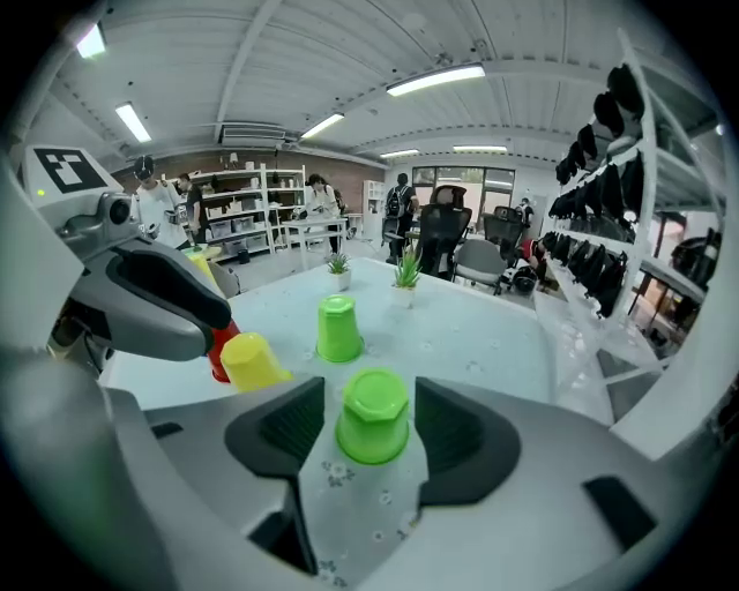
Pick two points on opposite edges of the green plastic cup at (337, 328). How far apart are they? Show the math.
Physical size ≈ 5.0 cm
Endpoints: (319, 328), (357, 328)
Apparent size = 357 - 319 = 38 px
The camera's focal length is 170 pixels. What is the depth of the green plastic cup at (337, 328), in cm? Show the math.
Distance = focal length * physical size / apparent size = 170 * 5.0 / 38 = 22.4 cm
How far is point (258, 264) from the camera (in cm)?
302.5
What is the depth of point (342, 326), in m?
0.215
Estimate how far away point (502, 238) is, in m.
1.857
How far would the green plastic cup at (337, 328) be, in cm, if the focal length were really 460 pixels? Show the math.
Distance = focal length * physical size / apparent size = 460 * 5.0 / 38 = 60.5 cm
